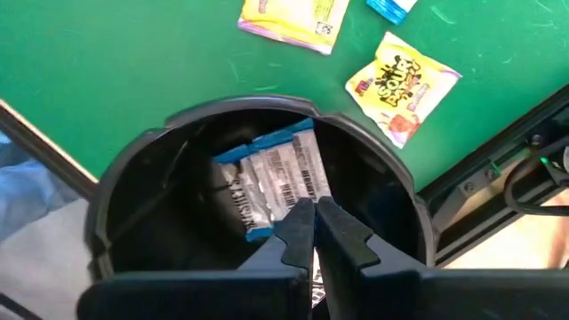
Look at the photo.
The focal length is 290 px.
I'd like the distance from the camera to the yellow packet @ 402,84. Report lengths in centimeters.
23.4cm
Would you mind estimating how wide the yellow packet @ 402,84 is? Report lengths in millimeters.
66mm
